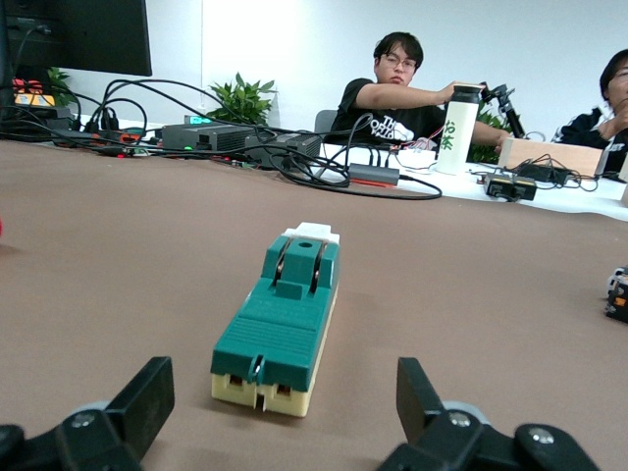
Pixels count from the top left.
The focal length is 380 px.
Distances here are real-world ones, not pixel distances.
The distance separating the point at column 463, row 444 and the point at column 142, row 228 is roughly 350 mm.
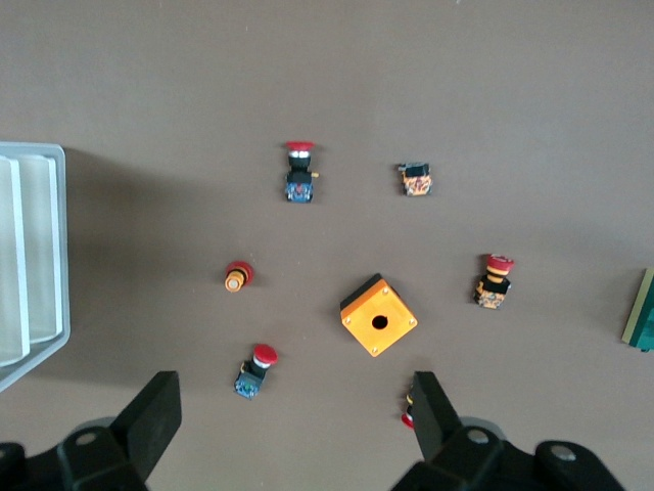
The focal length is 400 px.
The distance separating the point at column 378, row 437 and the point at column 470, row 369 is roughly 187 mm.
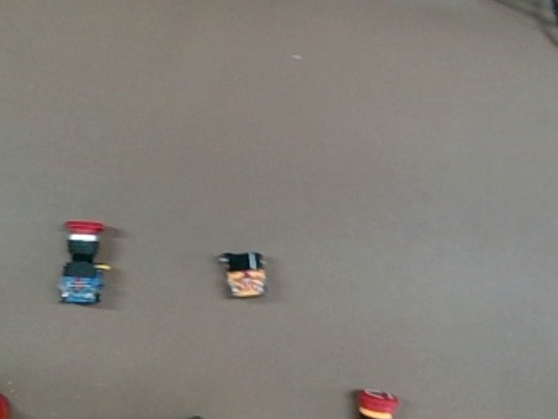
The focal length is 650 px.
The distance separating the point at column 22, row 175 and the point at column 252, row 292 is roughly 259 mm.
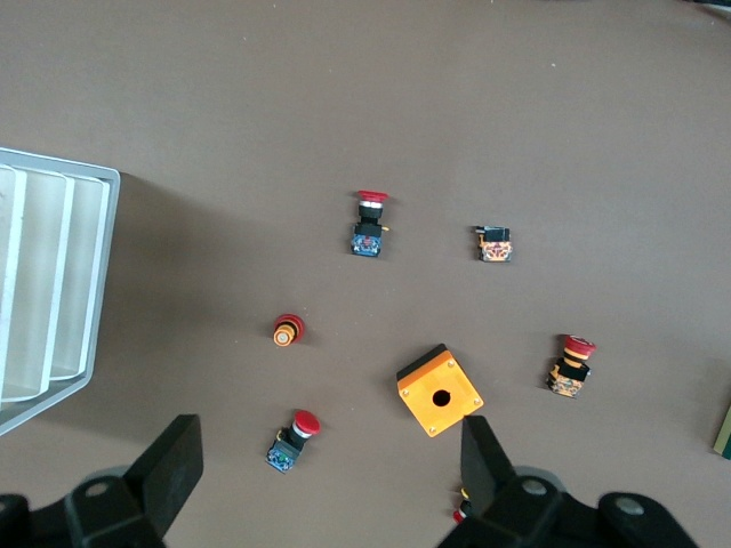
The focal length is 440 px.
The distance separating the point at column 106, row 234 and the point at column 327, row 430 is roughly 382 mm.
